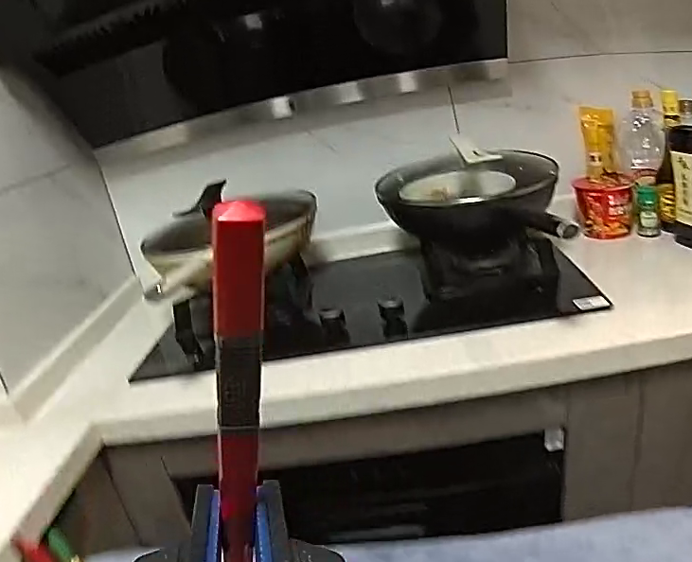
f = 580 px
- How far away from the viewer does point <176, 176> sit?
(A) 2.19 m
(B) 1.27 m
(C) 3.76 m
(D) 6.47 m
- B
- So how far away from us is point <512, 522> in this picture?
(A) 1.48 m
(B) 0.84 m
(C) 2.60 m
(D) 0.48 m
- B
- What is the Euclidean distance between point <276, 171> and point <619, 547>?
(A) 1.78 m
(B) 1.02 m
(C) 3.11 m
- B
- Compute the norm of the vector from point <647, 430> to point <587, 554>.
(A) 0.39 m
(B) 0.59 m
- A
- Out of point <33, 345> and point <647, 430>, which one is the farther away?
(A) point <647, 430>
(B) point <33, 345>
- B
- Between point <33, 345> and point <176, 176>, what's the distance?
(A) 0.53 m
(B) 0.76 m
- A
